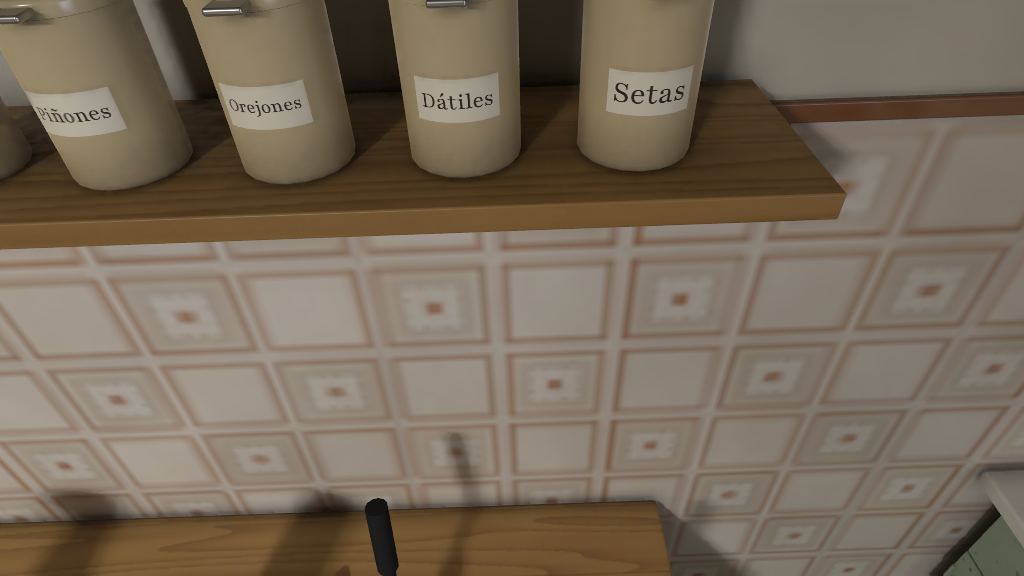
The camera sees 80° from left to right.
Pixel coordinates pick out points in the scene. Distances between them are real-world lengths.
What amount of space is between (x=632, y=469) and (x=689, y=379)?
22.5 centimetres

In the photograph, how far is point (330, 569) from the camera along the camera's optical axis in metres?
0.965

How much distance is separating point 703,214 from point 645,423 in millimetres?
548

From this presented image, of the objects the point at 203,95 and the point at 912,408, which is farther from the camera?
the point at 912,408

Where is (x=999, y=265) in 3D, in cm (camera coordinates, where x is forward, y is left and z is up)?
(72.2, -57.9, 2.7)

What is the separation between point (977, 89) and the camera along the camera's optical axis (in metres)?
0.585

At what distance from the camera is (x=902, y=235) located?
69.0 cm

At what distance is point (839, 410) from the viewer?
2.942 feet

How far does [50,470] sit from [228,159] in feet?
2.587

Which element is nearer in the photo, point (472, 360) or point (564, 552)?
point (472, 360)

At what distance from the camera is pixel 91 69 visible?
0.395 m

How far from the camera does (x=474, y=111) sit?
41.2 cm

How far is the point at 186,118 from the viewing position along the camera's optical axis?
54.0 cm

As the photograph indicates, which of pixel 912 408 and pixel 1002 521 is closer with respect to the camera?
pixel 912 408

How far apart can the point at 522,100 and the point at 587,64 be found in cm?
13.6

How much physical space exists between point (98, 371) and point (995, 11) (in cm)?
107.4

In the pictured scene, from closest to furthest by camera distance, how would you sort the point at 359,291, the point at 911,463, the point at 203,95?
1. the point at 203,95
2. the point at 359,291
3. the point at 911,463

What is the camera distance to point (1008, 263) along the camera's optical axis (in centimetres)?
72.0

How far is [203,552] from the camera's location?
99.3cm

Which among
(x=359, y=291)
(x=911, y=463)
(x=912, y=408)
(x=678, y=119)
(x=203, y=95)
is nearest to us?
(x=678, y=119)

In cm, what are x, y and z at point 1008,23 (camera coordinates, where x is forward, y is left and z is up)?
(54.5, -44.5, 23.7)

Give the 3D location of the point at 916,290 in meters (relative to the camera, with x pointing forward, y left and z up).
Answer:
(0.745, -0.496, -0.003)

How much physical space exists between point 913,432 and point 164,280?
1.073 metres
